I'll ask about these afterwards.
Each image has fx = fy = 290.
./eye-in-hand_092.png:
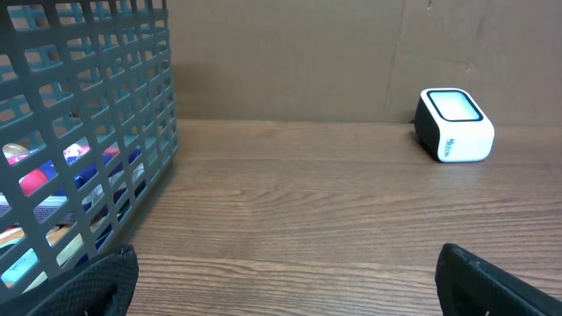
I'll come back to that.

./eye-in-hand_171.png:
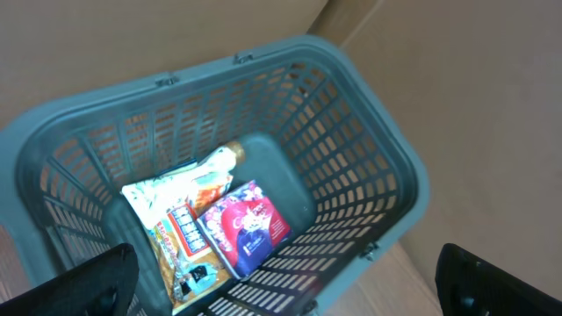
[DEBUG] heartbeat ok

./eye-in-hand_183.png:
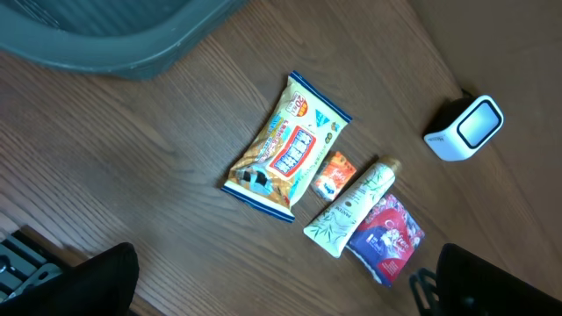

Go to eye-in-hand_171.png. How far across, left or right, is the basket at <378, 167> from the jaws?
right: 0.149 m
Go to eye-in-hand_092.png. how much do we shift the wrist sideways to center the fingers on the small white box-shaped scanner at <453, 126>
right: 0.267 m
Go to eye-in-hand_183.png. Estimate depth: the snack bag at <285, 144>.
0.445 m
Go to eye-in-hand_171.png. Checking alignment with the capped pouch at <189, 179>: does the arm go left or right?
left
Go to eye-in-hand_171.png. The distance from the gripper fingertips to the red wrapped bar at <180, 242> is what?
0.399 m
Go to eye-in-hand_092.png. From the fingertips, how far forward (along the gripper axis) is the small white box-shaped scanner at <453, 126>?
0.350 m
